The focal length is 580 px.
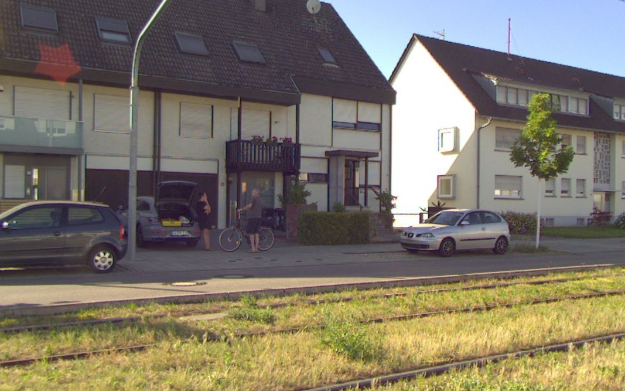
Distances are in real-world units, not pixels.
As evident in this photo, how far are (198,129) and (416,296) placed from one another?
54.8 ft

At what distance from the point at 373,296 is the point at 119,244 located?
6.31 meters

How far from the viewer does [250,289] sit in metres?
8.97

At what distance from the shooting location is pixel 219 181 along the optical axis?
78.9ft

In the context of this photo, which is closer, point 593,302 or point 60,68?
point 593,302

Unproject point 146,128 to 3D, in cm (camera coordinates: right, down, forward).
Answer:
(-652, -252, 2235)

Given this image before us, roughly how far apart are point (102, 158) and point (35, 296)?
1396cm

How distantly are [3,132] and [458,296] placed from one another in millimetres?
16199

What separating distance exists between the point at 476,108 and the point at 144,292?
1060 inches

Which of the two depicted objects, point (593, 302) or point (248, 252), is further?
point (248, 252)

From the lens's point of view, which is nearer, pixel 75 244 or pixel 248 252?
pixel 75 244

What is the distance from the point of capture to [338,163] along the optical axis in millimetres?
26381

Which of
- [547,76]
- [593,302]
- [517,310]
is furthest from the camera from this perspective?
[547,76]

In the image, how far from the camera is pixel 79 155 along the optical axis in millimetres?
20953

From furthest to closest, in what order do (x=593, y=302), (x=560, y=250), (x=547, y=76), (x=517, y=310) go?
(x=547, y=76), (x=560, y=250), (x=593, y=302), (x=517, y=310)

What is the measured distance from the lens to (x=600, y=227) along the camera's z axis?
98.7 ft

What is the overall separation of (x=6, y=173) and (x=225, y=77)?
8.88m

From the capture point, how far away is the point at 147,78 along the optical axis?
69.4ft

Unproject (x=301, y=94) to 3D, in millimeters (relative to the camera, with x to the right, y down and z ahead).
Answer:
(-538, -4441, 26299)

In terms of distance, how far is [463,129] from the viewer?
32.8 meters

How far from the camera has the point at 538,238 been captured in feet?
77.2

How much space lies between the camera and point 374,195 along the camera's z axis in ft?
94.3

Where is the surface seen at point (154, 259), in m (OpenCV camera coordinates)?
(-3.78, 1.47, 13.61)
